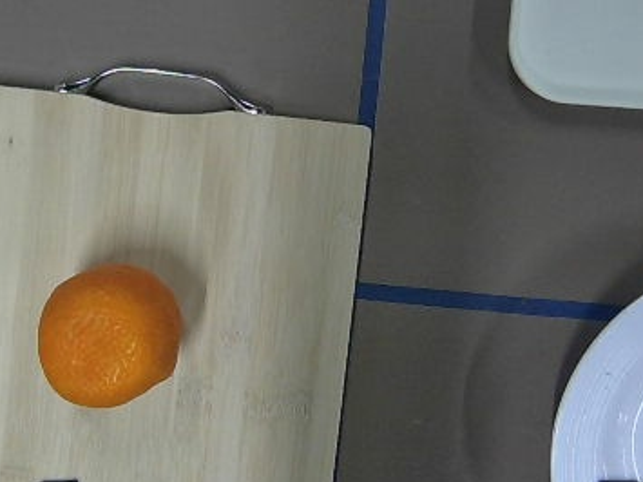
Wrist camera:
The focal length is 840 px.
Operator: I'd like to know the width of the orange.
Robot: 2.7 inches
